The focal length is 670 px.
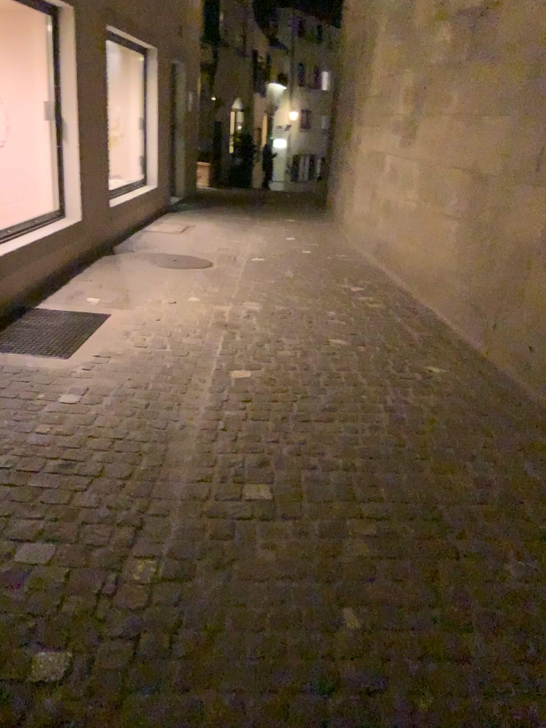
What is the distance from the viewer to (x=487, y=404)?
3334 millimetres

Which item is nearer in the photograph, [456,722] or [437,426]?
[456,722]

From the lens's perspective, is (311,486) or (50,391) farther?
(50,391)

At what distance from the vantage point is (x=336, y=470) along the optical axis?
8.82 feet

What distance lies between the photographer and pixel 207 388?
3429mm

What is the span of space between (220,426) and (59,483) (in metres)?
0.79

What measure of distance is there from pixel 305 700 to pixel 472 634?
52 cm

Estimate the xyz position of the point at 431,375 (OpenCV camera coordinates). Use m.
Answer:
(0.87, 0.07, 3.68)

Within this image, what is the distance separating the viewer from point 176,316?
455 centimetres

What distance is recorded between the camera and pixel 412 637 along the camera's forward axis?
1846 millimetres

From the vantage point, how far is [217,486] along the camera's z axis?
2.55 metres

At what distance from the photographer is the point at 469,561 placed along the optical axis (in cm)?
216

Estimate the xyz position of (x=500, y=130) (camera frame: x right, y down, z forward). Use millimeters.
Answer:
(1392, -1429, 4106)

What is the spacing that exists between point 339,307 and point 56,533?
123 inches

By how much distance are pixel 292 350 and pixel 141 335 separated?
37.4 inches

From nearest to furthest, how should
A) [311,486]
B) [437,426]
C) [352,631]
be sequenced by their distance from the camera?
[352,631] < [311,486] < [437,426]

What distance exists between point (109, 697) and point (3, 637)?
355 mm

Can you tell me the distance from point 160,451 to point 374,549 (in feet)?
3.31

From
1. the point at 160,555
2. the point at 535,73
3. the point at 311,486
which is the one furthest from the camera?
the point at 535,73

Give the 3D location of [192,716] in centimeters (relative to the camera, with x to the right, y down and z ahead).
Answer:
(-19, 84, 160)

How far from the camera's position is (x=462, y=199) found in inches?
182

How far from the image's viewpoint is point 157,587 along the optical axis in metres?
2.01

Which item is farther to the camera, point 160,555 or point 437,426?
point 437,426
